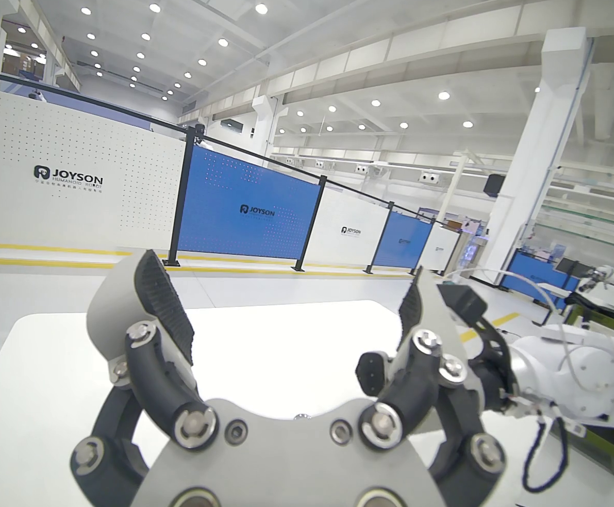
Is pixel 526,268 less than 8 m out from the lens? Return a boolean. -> True
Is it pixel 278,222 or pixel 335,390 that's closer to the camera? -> Pixel 335,390.
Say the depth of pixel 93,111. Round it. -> About 1.6 m.
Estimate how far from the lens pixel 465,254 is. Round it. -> About 5.4 m.
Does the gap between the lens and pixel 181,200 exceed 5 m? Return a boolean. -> False
